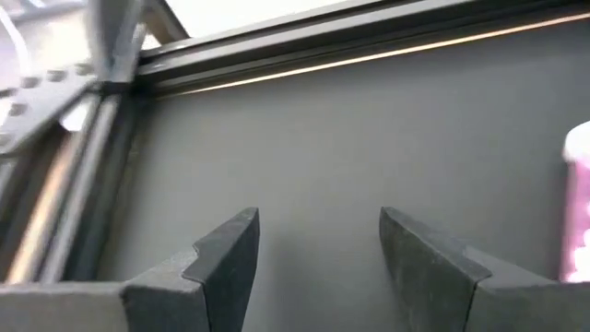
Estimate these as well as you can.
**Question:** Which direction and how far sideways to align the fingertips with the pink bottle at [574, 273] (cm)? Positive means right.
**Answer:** +7.1

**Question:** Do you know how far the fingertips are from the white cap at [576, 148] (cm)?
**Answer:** 8.6

